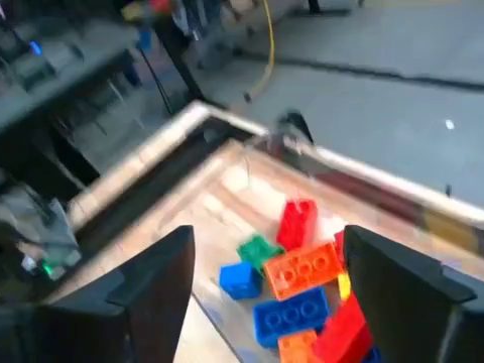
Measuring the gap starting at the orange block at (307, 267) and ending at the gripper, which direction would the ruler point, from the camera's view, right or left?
left

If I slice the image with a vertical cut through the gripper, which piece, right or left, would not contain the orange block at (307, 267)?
left

